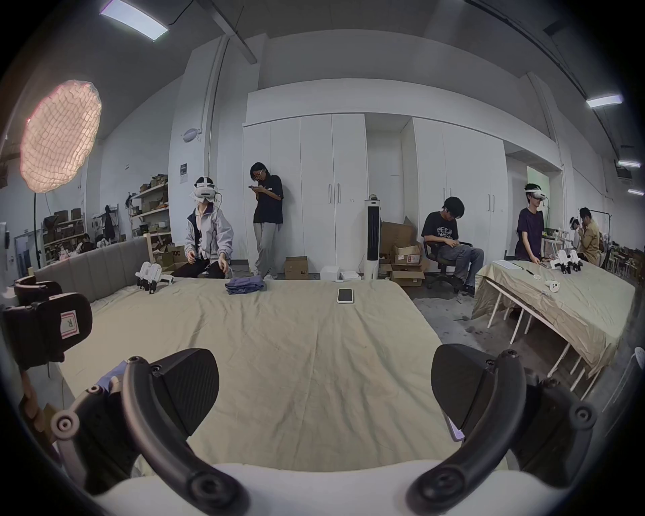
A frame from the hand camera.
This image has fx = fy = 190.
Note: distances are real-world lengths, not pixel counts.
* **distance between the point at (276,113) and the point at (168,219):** 3.1 m
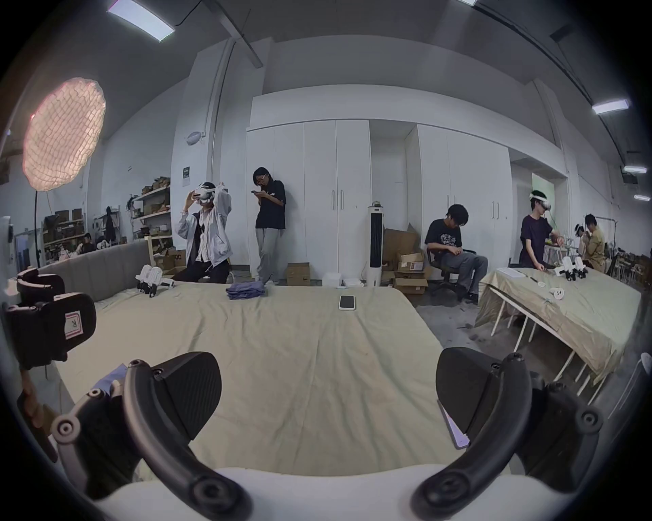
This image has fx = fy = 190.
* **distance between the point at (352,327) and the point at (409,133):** 3.2 m
